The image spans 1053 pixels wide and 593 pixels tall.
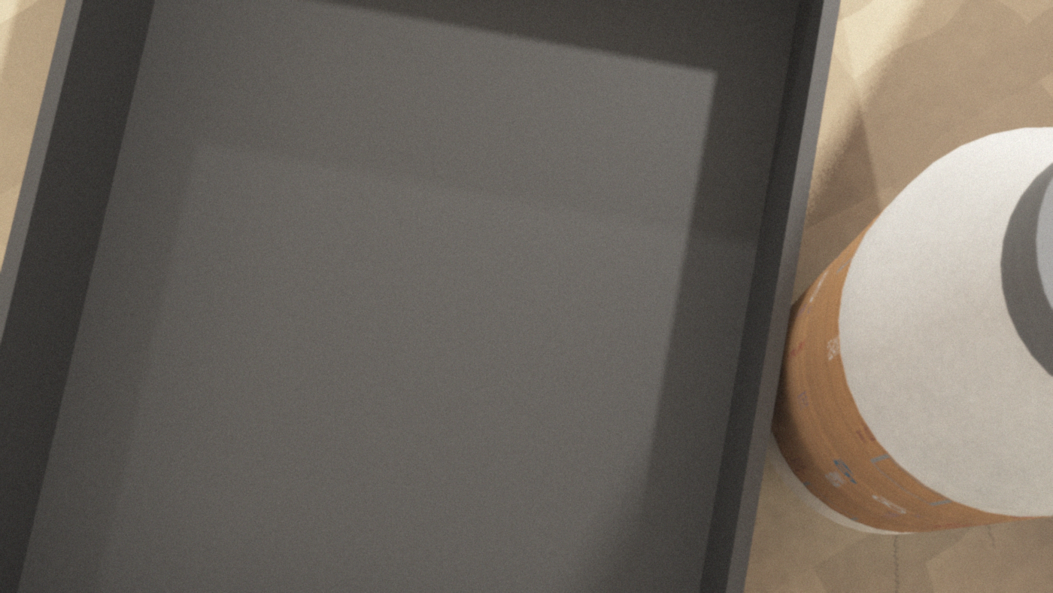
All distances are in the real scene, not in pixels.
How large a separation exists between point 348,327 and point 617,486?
0.183ft

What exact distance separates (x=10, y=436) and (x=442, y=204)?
0.086 metres

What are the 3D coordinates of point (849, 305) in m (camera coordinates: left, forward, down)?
(-0.041, 0.220, 0.001)

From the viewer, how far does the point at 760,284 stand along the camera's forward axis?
29.5 cm

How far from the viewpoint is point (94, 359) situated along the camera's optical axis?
0.309 m

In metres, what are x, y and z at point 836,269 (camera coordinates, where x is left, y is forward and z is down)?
(-0.044, 0.245, -0.004)

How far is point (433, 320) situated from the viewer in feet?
1.017

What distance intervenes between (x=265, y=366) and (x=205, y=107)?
49 millimetres

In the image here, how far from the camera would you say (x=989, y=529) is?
1.008ft

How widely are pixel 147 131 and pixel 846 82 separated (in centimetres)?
13.0

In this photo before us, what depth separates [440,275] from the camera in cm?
31.1

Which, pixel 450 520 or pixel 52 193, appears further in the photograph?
pixel 450 520

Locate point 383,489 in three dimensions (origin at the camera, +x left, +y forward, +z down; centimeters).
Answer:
(2.5, 30.5, 3.4)

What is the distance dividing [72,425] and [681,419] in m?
0.108

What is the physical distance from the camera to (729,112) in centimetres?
31.6

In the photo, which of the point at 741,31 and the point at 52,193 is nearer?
the point at 52,193

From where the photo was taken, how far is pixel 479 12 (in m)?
0.319

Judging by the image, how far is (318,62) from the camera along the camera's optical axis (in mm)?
318

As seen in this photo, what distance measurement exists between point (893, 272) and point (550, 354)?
0.110 m

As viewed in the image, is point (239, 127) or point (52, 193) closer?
point (52, 193)

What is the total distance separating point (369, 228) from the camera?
31.3 centimetres
